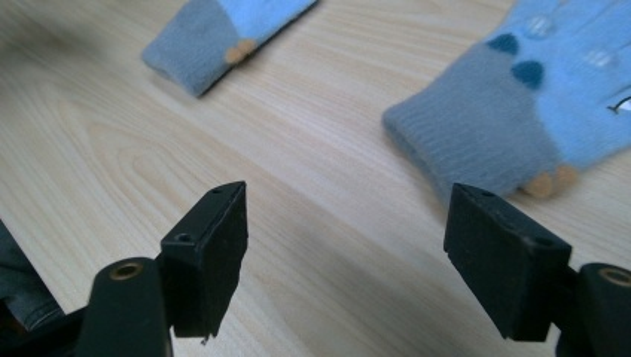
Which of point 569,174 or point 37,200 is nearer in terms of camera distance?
point 569,174

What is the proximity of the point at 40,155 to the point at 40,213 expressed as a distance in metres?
0.045

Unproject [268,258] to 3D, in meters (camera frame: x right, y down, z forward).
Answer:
(-0.019, 0.033, 0.137)

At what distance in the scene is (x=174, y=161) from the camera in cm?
17.3

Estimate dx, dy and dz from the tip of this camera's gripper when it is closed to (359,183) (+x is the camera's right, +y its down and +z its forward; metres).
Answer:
(0.011, -0.006, 0.030)

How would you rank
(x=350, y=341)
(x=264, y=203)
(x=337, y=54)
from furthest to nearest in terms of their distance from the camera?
(x=337, y=54), (x=264, y=203), (x=350, y=341)

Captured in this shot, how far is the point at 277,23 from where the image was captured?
0.191 metres

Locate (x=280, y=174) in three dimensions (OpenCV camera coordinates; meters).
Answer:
(-0.016, -0.002, 0.154)

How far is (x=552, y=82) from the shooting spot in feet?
0.419

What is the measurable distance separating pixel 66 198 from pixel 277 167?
0.124 metres

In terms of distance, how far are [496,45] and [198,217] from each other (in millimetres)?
145

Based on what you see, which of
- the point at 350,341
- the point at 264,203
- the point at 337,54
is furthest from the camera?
the point at 337,54

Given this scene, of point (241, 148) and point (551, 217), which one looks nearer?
point (551, 217)

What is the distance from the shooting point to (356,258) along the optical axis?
0.421ft

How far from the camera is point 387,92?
16.1cm

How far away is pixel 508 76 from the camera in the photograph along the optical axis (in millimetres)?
132

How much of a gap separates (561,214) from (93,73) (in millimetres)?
286

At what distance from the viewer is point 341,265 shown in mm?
129

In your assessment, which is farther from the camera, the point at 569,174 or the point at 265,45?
the point at 265,45

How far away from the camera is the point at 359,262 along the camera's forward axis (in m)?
0.127

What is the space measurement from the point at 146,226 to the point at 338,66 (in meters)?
0.130

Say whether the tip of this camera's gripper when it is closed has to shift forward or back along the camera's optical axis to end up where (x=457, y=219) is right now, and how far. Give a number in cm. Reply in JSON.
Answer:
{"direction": "back", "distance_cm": 2.3}

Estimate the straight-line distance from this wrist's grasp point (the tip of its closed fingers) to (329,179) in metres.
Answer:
0.036

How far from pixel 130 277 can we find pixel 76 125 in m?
0.194

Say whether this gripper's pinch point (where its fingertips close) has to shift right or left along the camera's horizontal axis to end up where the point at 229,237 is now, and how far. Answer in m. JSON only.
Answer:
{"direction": "left", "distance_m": 0.030}

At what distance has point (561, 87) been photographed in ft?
0.414

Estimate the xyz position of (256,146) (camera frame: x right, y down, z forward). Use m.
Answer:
(-0.029, -0.017, 0.165)
